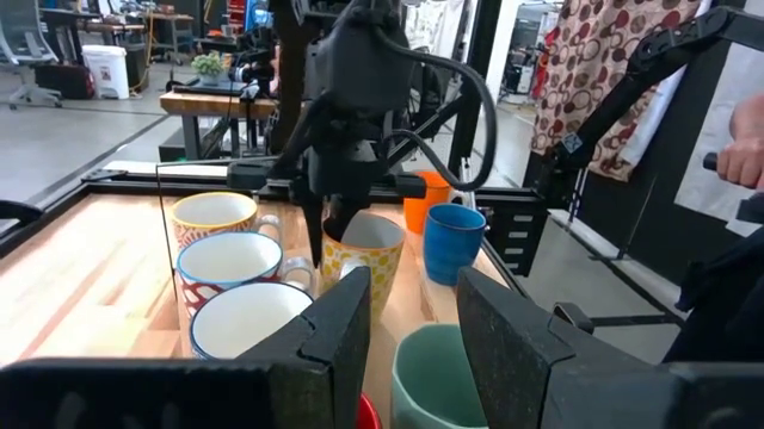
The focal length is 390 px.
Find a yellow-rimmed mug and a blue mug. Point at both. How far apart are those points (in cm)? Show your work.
Yellow-rimmed mug: pixel (380, 255), depth ≈ 36.5 cm
Blue mug: pixel (455, 236), depth ≈ 53.8 cm
Offset across the image ≈ 10.3 cm
Depth offset = 53.8 − 36.5 = 17.3 cm
Total distance = √(offset across the image² + depth offset²) = √(10.3² + 17.3²) = 20.1 cm
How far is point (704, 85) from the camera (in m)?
2.030
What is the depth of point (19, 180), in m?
2.779
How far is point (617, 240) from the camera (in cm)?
266.2
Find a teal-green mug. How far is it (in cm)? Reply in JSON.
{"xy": [436, 399], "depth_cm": 31.2}
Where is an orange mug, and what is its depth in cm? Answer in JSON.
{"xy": [412, 207], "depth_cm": 69.9}
